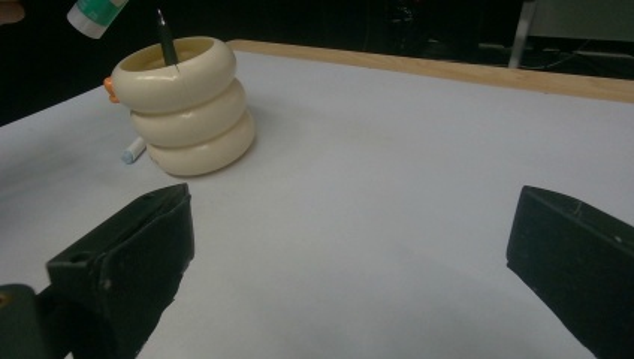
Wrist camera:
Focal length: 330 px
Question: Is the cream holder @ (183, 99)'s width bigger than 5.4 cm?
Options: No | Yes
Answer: Yes

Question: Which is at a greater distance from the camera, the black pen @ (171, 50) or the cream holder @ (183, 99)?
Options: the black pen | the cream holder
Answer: the black pen

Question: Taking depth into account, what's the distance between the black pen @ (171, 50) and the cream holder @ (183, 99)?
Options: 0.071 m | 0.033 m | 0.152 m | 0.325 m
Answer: 0.071 m

